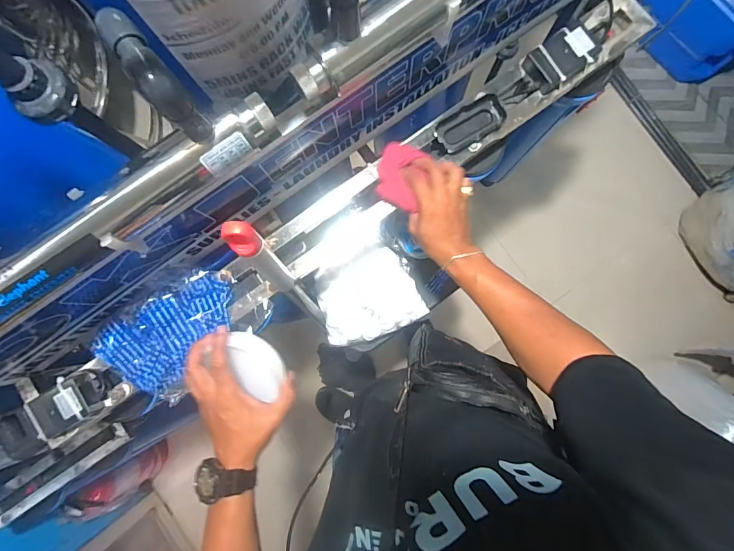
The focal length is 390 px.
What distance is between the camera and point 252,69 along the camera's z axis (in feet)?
1.567

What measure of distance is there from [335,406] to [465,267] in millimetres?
1172

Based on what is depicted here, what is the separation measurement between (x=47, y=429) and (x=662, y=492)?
730mm

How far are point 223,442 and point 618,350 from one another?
1.430 m

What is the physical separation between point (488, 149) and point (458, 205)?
0.155 m

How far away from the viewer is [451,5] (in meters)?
0.416

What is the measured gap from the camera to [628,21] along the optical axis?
2.146 feet

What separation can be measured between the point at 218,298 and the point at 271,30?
373 millimetres

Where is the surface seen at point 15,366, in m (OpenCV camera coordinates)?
(-0.520, 0.134, 0.581)

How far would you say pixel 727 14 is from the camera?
1560 mm

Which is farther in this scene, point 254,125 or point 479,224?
point 479,224

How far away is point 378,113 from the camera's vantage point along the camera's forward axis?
1.909ft

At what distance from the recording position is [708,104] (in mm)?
1834

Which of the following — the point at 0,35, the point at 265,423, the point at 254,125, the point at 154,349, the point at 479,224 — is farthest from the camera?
the point at 479,224

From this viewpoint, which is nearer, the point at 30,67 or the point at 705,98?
the point at 30,67

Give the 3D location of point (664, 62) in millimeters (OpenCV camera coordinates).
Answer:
(1385, -992, 1825)

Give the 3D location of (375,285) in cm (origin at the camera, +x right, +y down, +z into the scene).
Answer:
(1.7, 2.0, 77.3)

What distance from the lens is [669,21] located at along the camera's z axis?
5.573 ft

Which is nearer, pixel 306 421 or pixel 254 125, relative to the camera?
pixel 254 125

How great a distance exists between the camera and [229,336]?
48.2cm

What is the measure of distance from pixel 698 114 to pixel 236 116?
225.2 cm

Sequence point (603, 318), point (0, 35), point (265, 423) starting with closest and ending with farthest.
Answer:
point (265, 423) → point (0, 35) → point (603, 318)

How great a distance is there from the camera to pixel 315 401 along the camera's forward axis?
1597 millimetres
